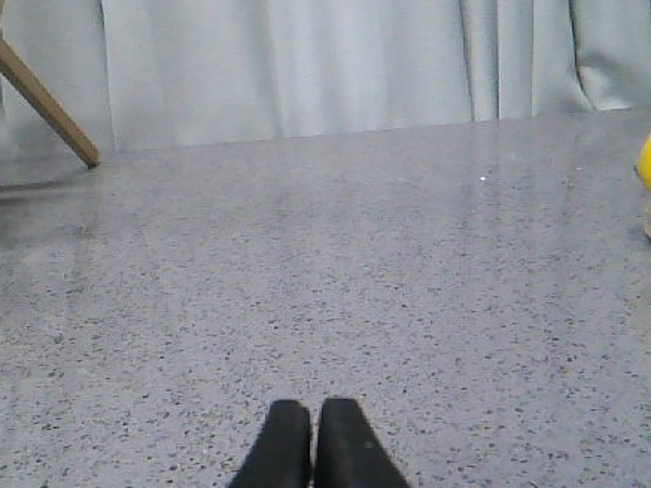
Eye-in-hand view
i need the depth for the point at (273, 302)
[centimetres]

About 39.5 centimetres.

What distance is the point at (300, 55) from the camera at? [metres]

Roughly 0.757 metres.

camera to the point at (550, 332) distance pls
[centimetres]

Estimated at 33.6 centimetres.

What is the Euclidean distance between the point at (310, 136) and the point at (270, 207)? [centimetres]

Approximately 23.6 centimetres.

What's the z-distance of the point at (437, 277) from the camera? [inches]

Roughly 16.0 inches.

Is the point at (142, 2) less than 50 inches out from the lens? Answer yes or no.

yes

